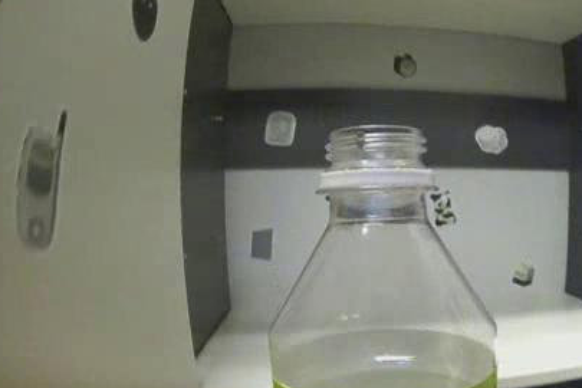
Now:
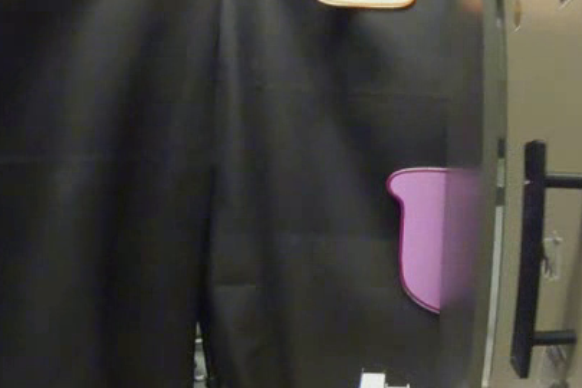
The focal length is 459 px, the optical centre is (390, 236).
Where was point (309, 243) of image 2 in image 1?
hidden
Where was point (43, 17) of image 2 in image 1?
out of view
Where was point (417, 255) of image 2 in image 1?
hidden
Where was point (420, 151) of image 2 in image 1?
hidden
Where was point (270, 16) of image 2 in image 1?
out of view
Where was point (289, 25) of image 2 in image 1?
out of view
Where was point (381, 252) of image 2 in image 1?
hidden
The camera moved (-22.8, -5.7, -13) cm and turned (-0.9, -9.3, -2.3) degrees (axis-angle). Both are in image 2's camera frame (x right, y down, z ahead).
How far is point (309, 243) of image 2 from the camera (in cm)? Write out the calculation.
Same point in image 1: hidden, so can't triangulate
Depth ≈ 81.7 cm
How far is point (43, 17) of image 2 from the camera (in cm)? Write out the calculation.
Same point in image 1: out of view, so can't triangulate
Depth ≈ 33.4 cm
